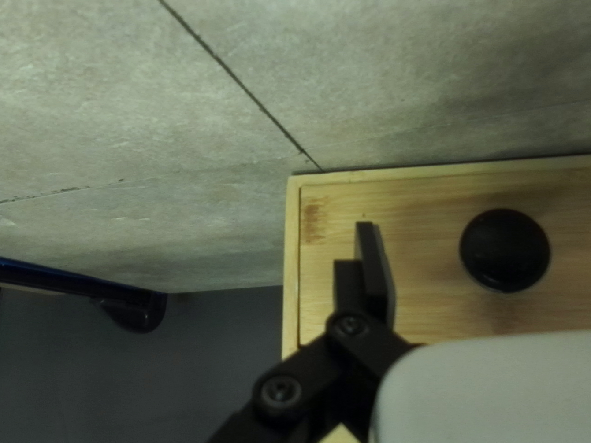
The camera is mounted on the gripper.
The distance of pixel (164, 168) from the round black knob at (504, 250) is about 14.9cm.
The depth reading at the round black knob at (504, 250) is 16.8cm.
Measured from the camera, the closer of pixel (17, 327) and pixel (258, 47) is pixel (258, 47).
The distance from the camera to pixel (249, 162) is 20.7cm.
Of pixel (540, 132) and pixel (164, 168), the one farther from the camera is pixel (164, 168).
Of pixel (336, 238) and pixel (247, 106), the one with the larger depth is pixel (336, 238).
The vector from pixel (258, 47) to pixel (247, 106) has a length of 3.1cm.
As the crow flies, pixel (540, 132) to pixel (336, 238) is 9.1cm.
